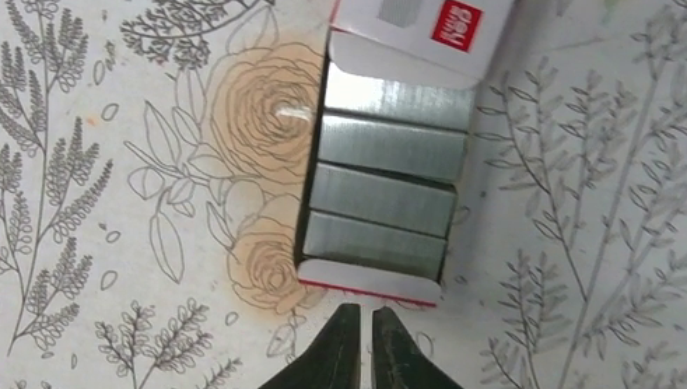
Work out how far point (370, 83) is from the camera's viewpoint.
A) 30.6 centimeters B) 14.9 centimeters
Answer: B
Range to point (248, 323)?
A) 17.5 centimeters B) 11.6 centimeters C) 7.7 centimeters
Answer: A
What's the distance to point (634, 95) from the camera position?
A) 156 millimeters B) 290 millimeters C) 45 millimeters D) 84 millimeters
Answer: A
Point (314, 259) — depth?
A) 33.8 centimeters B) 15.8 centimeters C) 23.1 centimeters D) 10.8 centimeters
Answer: B
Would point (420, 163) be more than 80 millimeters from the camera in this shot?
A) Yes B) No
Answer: A
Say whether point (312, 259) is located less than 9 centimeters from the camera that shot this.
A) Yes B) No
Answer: B
